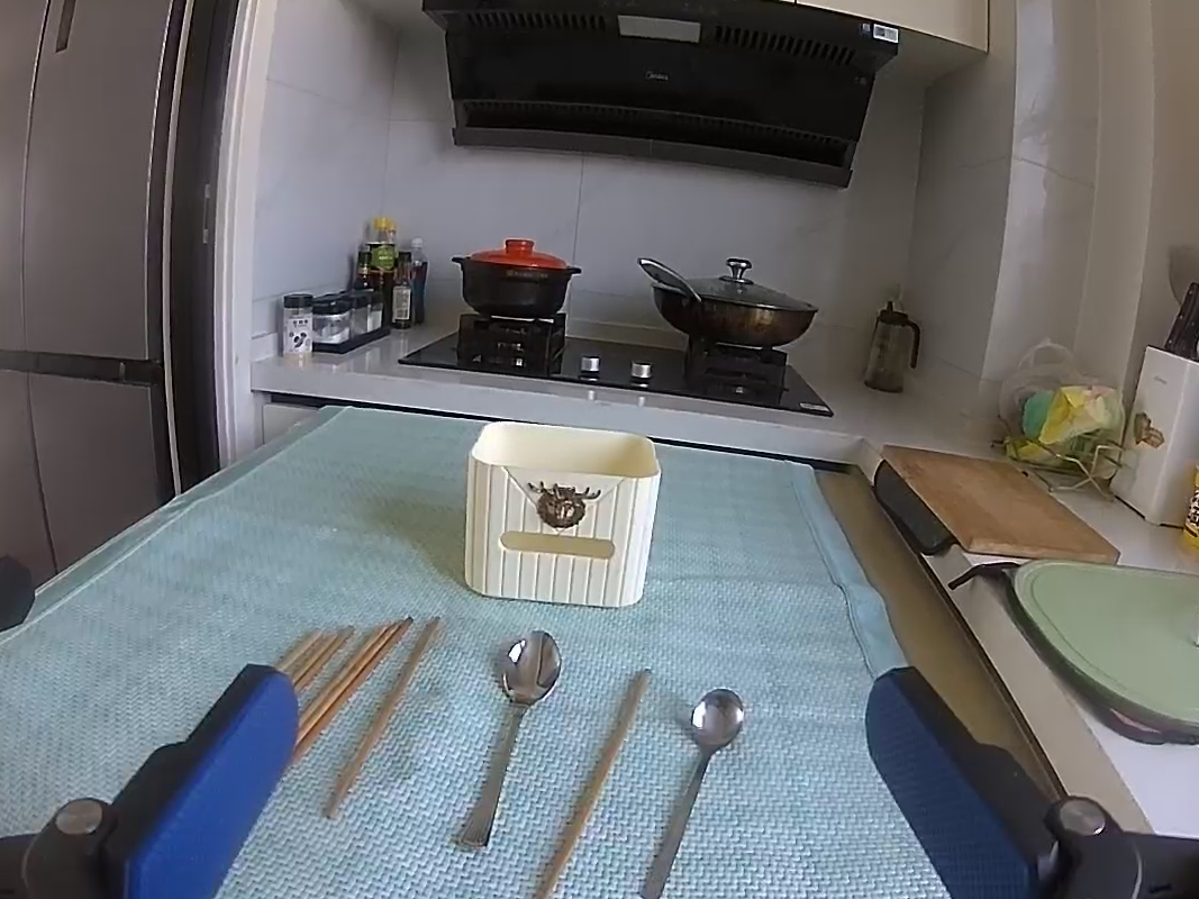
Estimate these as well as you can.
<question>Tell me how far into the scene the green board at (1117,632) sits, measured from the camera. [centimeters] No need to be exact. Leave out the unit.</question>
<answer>45</answer>
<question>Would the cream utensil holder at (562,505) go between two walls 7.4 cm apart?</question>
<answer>no</answer>
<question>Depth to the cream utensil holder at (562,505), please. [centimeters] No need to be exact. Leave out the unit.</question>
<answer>57</answer>
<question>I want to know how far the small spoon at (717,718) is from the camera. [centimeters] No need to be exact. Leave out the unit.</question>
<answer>44</answer>
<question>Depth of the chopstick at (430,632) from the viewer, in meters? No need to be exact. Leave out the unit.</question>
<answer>0.53</answer>
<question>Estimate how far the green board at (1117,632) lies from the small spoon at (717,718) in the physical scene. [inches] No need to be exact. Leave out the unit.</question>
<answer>15</answer>
